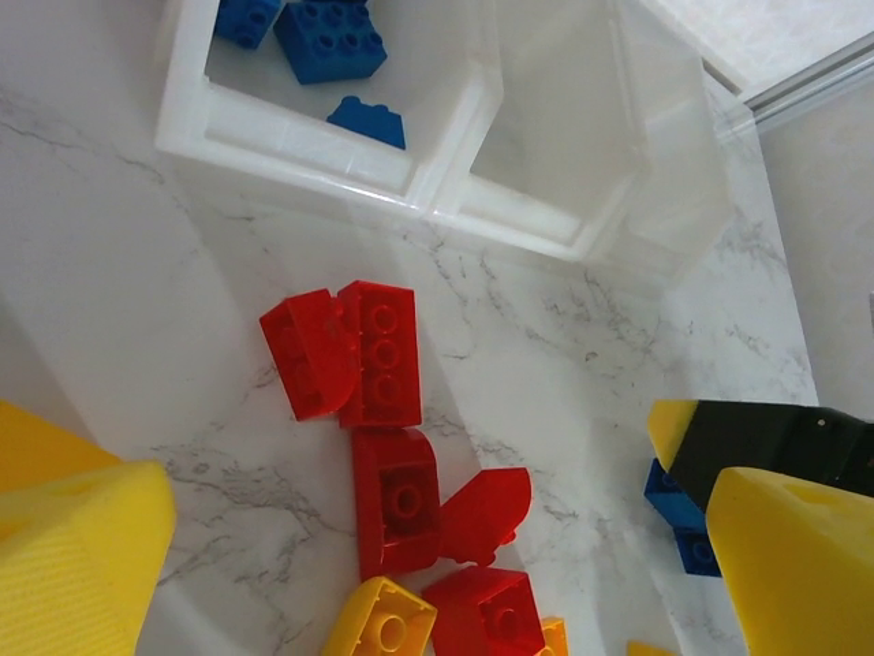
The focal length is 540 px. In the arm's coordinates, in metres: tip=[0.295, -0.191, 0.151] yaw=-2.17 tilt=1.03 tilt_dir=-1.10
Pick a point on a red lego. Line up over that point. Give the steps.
Red lego: pixel (486, 611)
Going straight down, the gripper lands at: (208, 500)
Offset right in the picture ≈ 0.104 m
Offset up in the picture ≈ -0.040 m
Picture right, in the arm's axes = (cos(yaw), sin(yaw)) = (cos(-2.17), sin(-2.17)) = (-0.564, -0.826)
Picture up, in the arm's axes = (-sin(yaw), cos(yaw)) = (0.826, -0.564)
Move = offset right · picture right + offset up · picture up = 0.104 · (-0.564, -0.826) + (-0.040) · (0.826, -0.564) = (-0.092, -0.063) m
New position = tip + move = (0.295, -0.191) + (-0.092, -0.063) = (0.203, -0.254) m
Distance to move = √((-0.092)² + (-0.063)²) = 0.112 m
Lined up to begin with (within 0.02 m)? 0.112 ≥ 0.02, so no
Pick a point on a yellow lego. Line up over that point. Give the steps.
Yellow lego: pixel (384, 618)
Going straight down, the gripper lands at: (208, 500)
Offset right in the picture ≈ 0.067 m
Offset up in the picture ≈ -0.043 m
Picture right, in the arm's axes = (cos(yaw), sin(yaw)) = (cos(-2.17), sin(-2.17)) = (-0.564, -0.826)
Picture up, in the arm's axes = (-sin(yaw), cos(yaw)) = (0.826, -0.564)
Move = offset right · picture right + offset up · picture up = 0.067 · (-0.564, -0.826) + (-0.043) · (0.826, -0.564) = (-0.073, -0.031) m
New position = tip + move = (0.295, -0.191) + (-0.073, -0.031) = (0.222, -0.222) m
Distance to move = √((-0.073)² + (-0.031)²) = 0.079 m
Lined up to begin with (within 0.02 m)? 0.079 ≥ 0.02, so no
